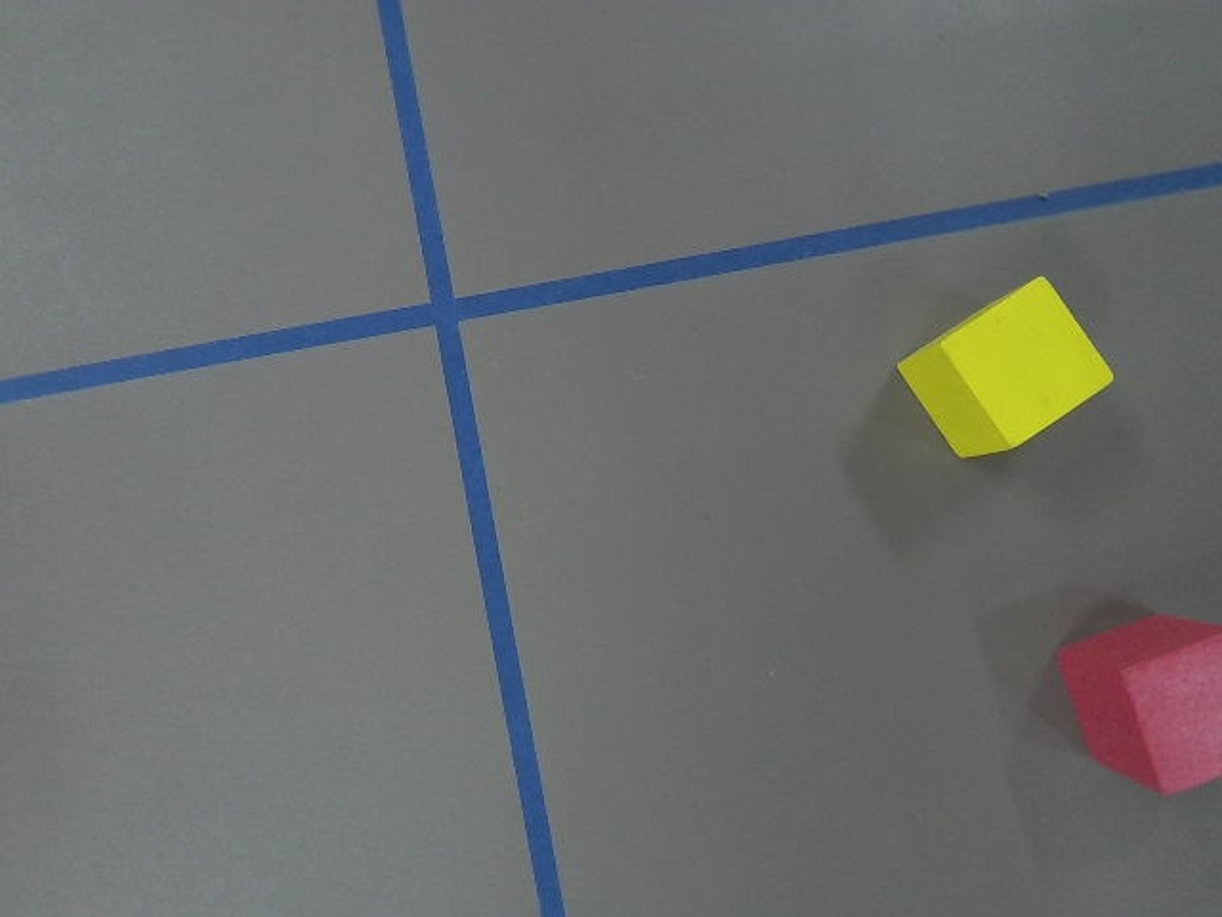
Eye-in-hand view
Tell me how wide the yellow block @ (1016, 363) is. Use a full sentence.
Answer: The true width of the yellow block @ (1016, 363) is 7 centimeters.
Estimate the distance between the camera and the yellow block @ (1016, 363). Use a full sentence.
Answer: The yellow block @ (1016, 363) lies at roughly 34 centimeters from the camera.
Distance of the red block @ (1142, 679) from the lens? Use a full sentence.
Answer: From the lens, the red block @ (1142, 679) is about 34 centimeters away.
